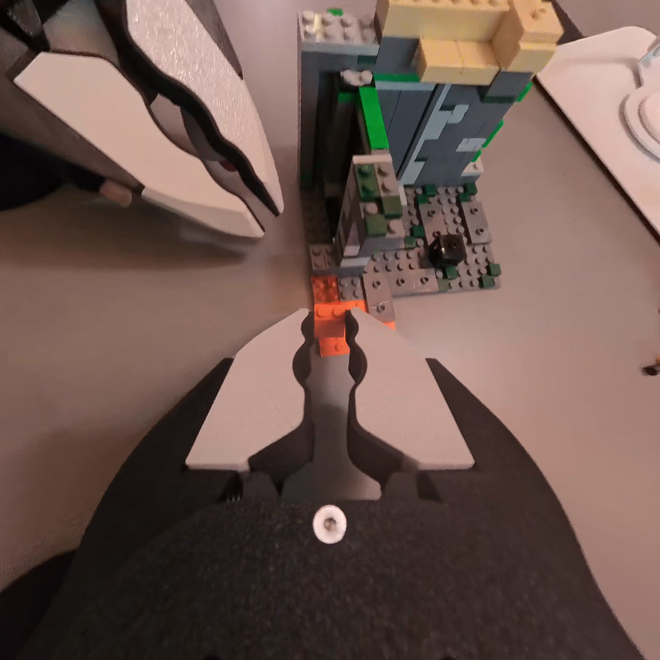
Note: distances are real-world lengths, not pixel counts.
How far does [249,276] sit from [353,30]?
122 mm

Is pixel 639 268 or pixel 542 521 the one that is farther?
pixel 639 268

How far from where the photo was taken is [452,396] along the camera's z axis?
0.080m

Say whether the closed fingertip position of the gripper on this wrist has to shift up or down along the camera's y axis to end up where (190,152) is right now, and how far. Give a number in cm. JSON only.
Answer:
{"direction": "up", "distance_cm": 11.2}

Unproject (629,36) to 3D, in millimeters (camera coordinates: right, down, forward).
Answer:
(294, -288, 272)

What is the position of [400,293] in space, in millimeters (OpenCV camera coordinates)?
(44, -23, 175)

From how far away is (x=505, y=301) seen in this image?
190 millimetres

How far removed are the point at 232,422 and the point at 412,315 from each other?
0.449ft

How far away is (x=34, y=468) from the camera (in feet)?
0.442

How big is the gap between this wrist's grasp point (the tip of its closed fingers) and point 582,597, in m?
0.119

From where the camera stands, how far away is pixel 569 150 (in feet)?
0.759

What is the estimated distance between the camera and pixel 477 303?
0.187 m

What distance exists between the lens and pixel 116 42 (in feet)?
0.370

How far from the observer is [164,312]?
16.1cm

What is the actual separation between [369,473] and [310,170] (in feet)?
0.559

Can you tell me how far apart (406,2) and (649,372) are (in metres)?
0.254

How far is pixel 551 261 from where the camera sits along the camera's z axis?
0.662ft

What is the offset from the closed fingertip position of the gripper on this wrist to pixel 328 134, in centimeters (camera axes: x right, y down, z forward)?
(-0.1, -9.7, 0.6)

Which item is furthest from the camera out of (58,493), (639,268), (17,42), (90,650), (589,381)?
(639,268)

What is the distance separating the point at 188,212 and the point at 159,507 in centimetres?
11.7

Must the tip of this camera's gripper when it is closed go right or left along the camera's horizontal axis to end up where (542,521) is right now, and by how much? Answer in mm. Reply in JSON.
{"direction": "right", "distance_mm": 41}

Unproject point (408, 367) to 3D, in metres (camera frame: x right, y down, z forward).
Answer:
(0.026, 0.012, 0.091)

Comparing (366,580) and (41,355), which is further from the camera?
(41,355)

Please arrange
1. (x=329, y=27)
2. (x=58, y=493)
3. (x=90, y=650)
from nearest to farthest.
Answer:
(x=90, y=650) < (x=329, y=27) < (x=58, y=493)

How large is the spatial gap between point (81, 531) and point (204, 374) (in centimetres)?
8.8

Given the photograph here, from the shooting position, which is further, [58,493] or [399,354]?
[58,493]

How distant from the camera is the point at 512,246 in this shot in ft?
0.660
